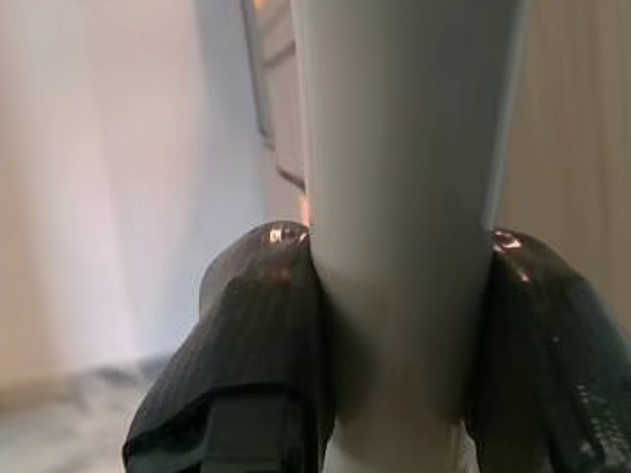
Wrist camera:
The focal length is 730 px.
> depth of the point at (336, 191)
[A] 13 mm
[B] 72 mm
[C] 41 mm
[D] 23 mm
B
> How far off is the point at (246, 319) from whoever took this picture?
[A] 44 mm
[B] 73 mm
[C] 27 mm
B
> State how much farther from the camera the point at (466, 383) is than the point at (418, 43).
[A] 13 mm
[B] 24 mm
B
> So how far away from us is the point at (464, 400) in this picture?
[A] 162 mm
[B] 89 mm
B
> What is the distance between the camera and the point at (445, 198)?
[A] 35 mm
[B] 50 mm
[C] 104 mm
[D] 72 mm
D
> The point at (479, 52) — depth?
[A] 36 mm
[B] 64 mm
B
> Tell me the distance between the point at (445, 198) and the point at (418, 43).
16 mm
